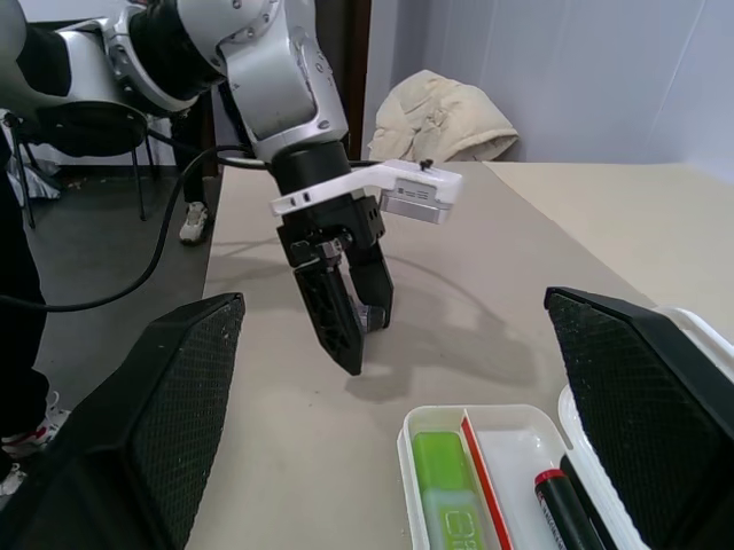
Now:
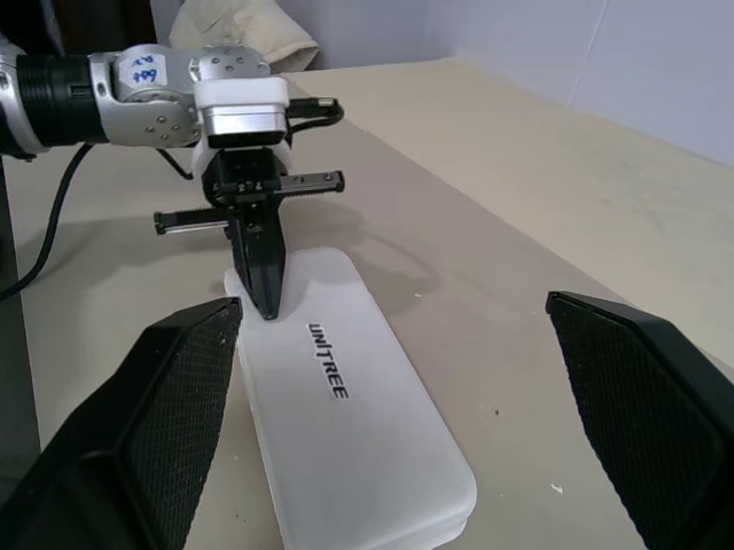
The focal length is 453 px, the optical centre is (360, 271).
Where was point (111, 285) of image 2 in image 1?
[280, 368]
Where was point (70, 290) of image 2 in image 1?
[240, 362]
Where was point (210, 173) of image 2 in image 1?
moved
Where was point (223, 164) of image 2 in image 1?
moved
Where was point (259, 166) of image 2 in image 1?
moved
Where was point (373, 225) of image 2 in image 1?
hidden
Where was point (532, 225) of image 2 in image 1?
out of view
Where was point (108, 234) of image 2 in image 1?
[289, 306]
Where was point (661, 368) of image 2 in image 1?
on the gripper
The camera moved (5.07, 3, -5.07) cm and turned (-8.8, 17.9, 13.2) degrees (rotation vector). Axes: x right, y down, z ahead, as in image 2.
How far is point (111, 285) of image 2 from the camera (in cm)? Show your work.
Match in image 1: (280, 368)
Lens distortion: small
Without the rotation = (280, 368) rotated by (8.8, -17.9, -13.2) degrees = (145, 337)
Parallax in y = 337 - 285 = 52 px
Pixels from centre = 337 - 271 = 66 px
Depth = (focal length * move down - pixels from centre * move ahead) / parallax = (453 * 3 - 66 * (-5.07)) / 52 = (1359 - (-334.62)) / 52 = 1693.62 / 52 = 32.6 cm
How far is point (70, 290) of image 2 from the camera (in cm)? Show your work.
Match in image 1: (240, 362)
Lens distortion: small
Without the rotation = (240, 362) rotated by (8.8, -17.9, -13.2) degrees = (96, 344)
Parallax in y = 344 - 290 = 54 px
Pixels from centre = 344 - 271 = 73 px
Depth = (focal length * move down - pixels from centre * move ahead) / parallax = (453 * 3 - 73 * (-5.07)) / 54 = (1359 - (-370.11)) / 54 = 1729.11 / 54 = 32.0 cm
